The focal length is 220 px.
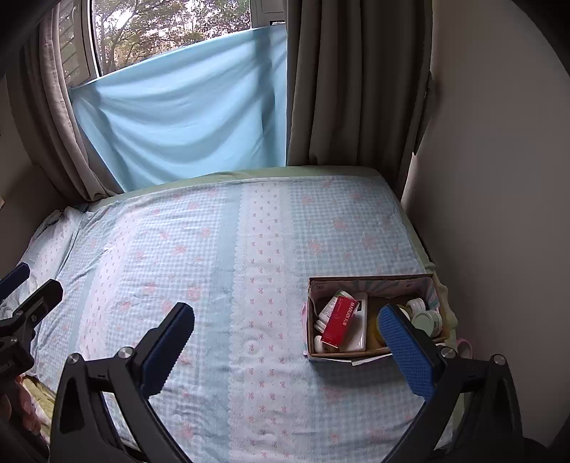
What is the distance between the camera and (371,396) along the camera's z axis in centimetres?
36.0

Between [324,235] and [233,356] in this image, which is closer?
[233,356]

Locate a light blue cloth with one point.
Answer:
(178, 117)

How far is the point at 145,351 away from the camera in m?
0.07

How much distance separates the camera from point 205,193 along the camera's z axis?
2.584 feet

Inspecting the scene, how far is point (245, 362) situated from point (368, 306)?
0.32 meters

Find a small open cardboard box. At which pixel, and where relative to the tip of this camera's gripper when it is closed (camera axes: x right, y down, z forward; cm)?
(370, 283), offset (19.5, 5.9, 33.6)

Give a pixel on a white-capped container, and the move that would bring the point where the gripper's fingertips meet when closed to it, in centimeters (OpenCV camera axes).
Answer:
[416, 304], offset (31.8, 11.6, 31.3)

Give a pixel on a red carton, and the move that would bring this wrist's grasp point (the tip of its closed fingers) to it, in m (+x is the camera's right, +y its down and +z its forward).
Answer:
(340, 322), offset (0.109, 0.124, 0.273)

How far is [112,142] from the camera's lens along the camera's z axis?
32.70 inches

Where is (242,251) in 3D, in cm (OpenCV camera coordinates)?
(-12.1, 3.0, 62.4)

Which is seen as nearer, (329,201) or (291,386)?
(291,386)

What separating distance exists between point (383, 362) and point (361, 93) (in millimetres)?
882

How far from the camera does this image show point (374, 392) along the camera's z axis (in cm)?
36.5

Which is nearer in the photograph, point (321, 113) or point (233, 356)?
point (233, 356)

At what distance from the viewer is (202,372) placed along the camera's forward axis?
1.390 ft

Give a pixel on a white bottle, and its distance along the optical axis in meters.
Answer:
[329,308], 0.459 meters

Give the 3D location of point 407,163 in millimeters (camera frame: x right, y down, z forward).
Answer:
(544, -346, 816)

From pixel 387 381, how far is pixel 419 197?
77.3 centimetres

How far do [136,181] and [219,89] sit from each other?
74.0 centimetres

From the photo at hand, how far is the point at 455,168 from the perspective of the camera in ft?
1.83

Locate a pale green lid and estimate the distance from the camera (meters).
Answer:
[427, 320], 0.376 meters

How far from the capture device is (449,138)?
55.0 cm
